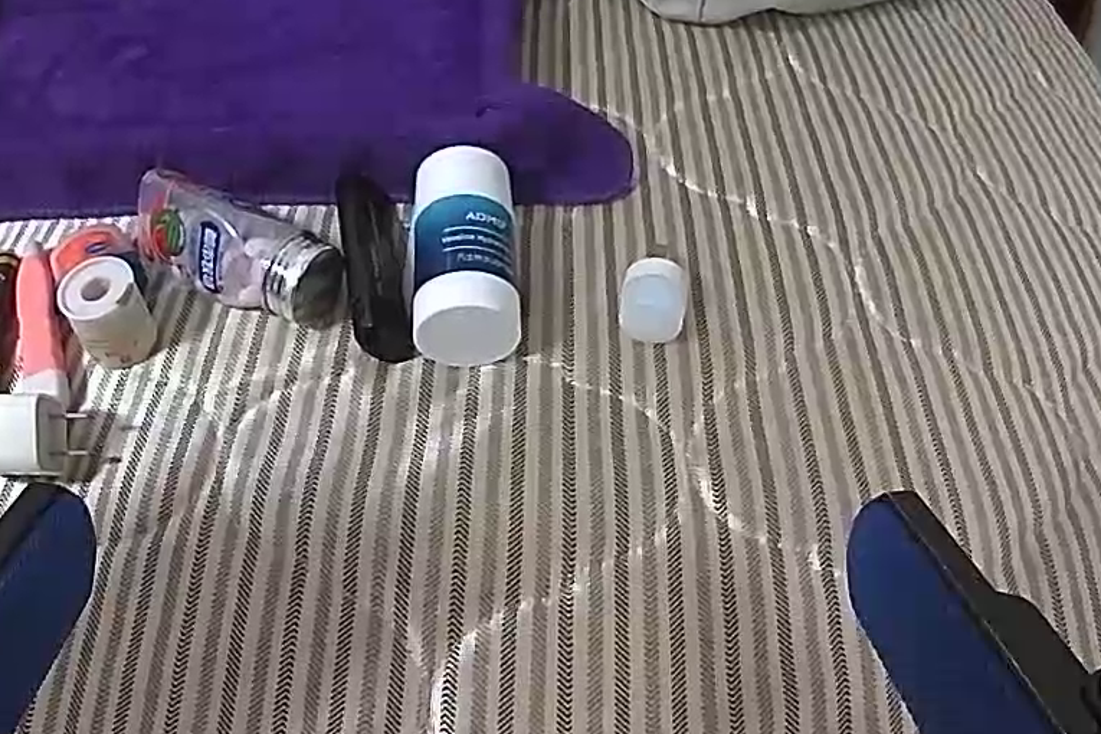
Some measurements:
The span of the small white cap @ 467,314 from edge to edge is 3.5 cm.
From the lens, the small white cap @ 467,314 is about 28.3 cm away.
